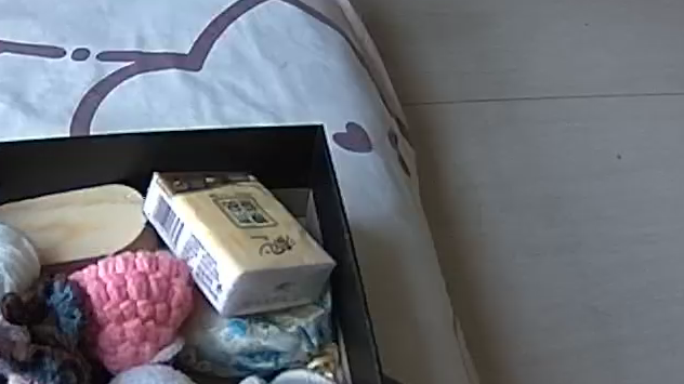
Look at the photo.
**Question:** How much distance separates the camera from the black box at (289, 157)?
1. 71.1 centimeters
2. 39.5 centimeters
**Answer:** 2

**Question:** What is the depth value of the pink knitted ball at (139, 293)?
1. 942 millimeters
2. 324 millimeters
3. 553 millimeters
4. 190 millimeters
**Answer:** 2

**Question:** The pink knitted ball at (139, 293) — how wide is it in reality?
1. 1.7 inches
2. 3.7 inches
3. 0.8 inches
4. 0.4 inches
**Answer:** 1

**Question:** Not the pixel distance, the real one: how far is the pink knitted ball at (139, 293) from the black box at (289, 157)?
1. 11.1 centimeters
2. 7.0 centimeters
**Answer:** 1

